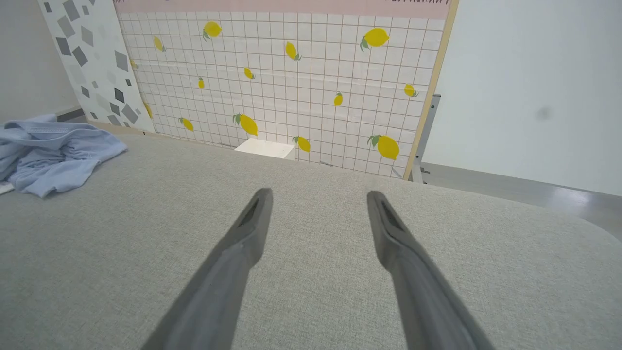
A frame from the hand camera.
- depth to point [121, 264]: 10.0 in.
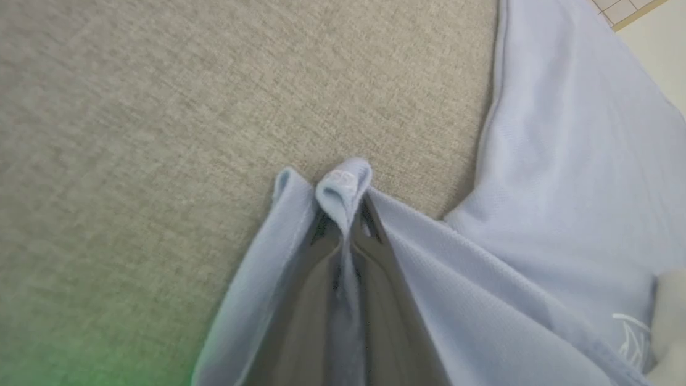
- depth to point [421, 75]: 4.4 in.
